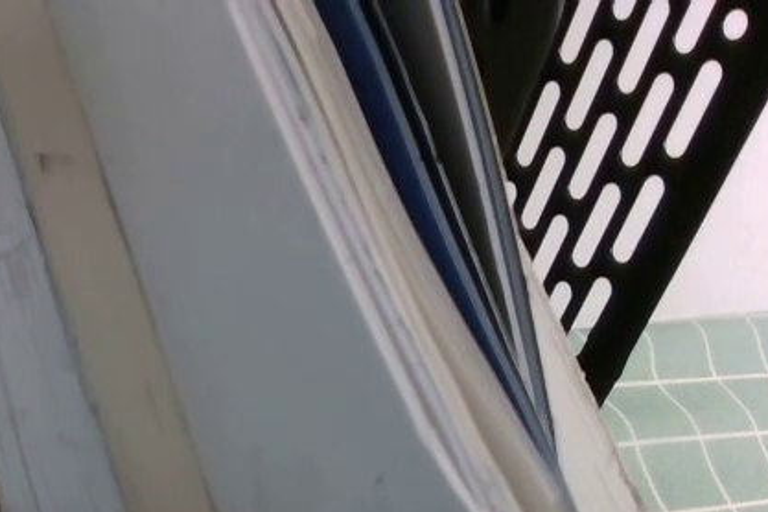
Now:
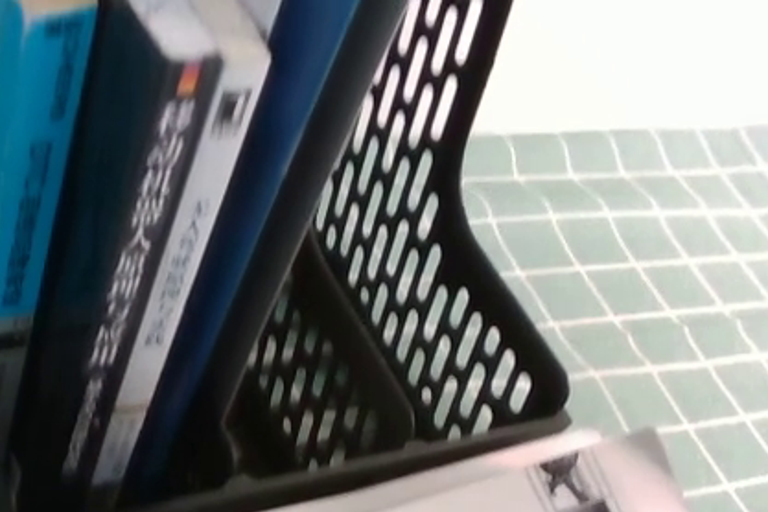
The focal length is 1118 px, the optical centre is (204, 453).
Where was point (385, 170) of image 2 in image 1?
hidden
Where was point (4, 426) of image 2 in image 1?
out of view
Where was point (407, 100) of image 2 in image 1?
hidden
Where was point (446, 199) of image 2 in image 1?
out of view
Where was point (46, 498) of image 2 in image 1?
out of view
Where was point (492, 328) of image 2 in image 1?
out of view
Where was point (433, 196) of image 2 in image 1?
out of view
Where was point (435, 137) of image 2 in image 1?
hidden
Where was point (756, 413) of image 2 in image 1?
out of view
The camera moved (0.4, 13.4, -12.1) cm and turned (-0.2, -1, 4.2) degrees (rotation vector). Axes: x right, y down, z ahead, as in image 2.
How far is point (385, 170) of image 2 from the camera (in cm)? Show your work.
Match in image 1: hidden, so can't triangulate
Depth ≈ 55.9 cm
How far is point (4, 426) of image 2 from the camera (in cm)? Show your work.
Match in image 1: out of view, so can't triangulate
Depth ≈ 40.5 cm
